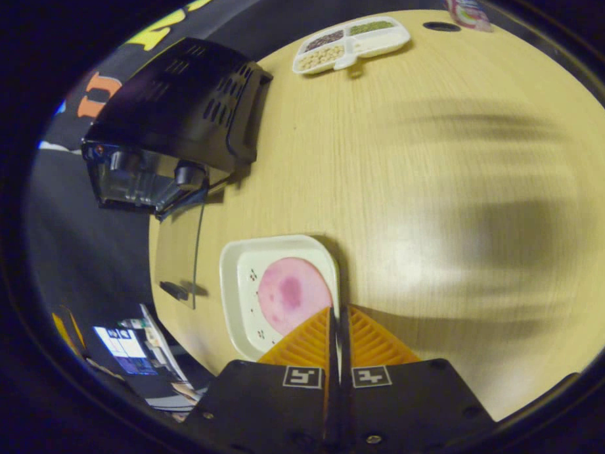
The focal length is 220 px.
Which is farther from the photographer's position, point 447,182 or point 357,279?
point 357,279

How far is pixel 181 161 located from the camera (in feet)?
0.551

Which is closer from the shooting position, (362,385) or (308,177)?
(362,385)

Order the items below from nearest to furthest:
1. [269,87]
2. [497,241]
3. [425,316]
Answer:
[497,241]
[425,316]
[269,87]

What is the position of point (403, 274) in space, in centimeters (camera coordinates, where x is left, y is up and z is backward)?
(-6.2, -3.5, -11.8)

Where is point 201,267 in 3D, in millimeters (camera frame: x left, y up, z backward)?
(160, -70, -296)

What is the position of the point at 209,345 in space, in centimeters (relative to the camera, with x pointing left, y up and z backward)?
(18.3, -24.0, -29.7)

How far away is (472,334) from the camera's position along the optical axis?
8.1 cm

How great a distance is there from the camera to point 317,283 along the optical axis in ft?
0.479

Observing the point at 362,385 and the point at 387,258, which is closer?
the point at 362,385

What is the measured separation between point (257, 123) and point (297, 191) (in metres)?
0.146

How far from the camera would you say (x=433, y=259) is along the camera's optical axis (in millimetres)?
107

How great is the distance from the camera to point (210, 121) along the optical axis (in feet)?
0.576

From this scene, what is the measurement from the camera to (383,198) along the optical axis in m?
0.131

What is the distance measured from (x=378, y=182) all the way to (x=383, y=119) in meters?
0.061

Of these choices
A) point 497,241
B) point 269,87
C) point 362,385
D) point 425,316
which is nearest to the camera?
point 362,385

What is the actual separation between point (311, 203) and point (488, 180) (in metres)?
0.134

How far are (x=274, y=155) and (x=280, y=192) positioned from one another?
5.1cm

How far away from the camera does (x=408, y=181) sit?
12.1 centimetres

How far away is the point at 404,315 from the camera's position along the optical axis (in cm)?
11.3

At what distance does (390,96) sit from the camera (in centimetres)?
13.0

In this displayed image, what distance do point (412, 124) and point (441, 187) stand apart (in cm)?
5.9

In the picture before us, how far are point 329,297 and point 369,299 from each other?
28 millimetres
